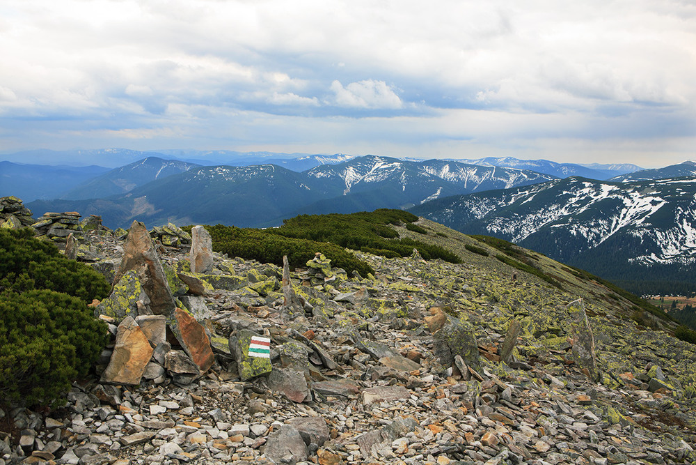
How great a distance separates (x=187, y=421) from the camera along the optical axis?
6.29 m

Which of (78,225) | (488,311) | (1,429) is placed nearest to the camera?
(1,429)

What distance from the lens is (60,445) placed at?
5.22m

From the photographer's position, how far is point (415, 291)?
64.2ft

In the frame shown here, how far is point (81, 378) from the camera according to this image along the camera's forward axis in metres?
6.38

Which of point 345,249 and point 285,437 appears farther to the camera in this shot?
point 345,249

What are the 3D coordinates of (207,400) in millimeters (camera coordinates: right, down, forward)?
(-2686, 3197, 6957)

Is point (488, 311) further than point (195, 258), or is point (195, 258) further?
point (488, 311)

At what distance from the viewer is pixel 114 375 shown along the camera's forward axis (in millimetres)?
6559

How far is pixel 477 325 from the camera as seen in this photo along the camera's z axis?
1545cm

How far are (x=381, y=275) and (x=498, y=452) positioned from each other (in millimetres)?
16891

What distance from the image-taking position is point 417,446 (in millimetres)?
6738

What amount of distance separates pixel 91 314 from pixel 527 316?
18.7 metres

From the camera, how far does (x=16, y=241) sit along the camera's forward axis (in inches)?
393

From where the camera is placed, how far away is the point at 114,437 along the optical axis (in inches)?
219

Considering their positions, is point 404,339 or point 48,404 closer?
point 48,404

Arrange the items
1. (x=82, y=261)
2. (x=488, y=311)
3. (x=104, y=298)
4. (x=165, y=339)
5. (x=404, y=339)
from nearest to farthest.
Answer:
(x=165, y=339) < (x=104, y=298) < (x=404, y=339) < (x=82, y=261) < (x=488, y=311)

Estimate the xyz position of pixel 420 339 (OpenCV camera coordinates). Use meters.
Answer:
(2.50, 3.66, 12.55)

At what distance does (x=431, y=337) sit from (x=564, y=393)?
13.4 feet

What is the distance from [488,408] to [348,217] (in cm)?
4703

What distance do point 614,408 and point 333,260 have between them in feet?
48.5

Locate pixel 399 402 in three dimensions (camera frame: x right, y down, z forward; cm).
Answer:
(119, 389, 835)

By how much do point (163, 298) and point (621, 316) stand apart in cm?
3978
